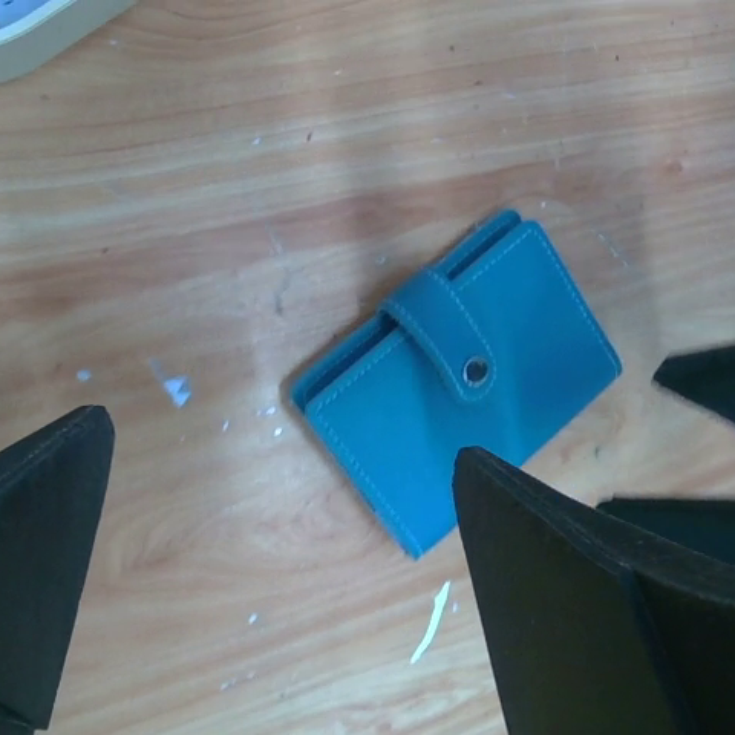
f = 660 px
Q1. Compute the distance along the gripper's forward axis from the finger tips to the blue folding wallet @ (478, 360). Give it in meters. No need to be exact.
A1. approximately 0.06 m

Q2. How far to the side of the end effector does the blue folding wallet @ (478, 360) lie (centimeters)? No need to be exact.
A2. right by 7 cm

